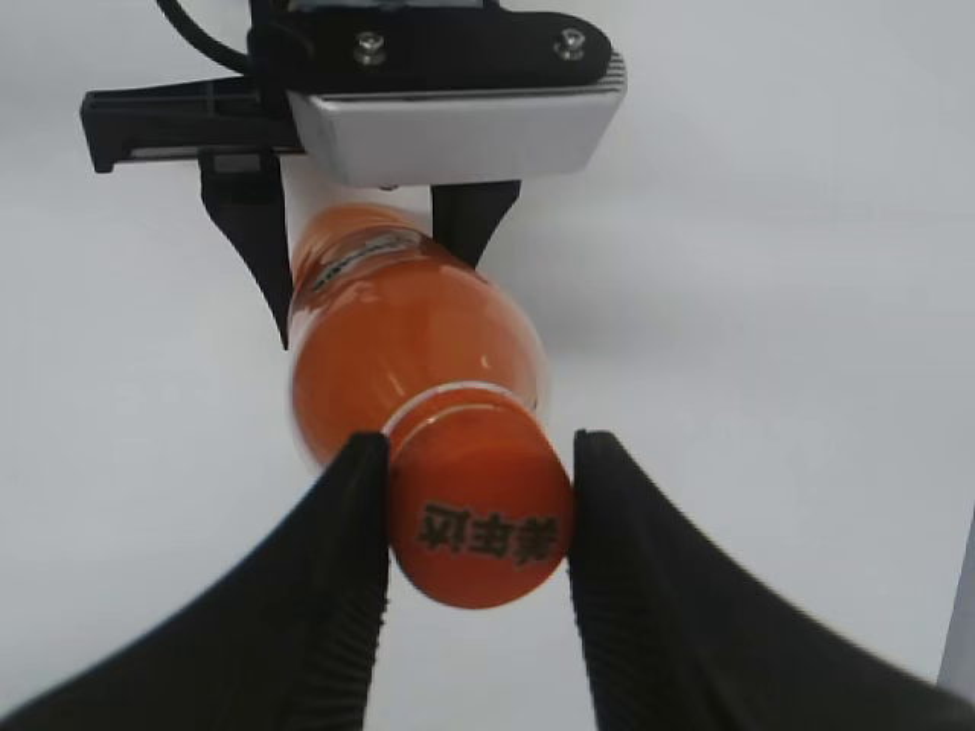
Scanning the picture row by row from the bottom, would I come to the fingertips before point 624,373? yes
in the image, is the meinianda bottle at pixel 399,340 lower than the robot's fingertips no
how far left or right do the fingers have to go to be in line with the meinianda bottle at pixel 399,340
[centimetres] left 1.5 centimetres
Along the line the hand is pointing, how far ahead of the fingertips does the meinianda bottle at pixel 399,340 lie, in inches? 1.1 inches
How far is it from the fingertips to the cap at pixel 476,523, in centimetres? 1.4 centimetres
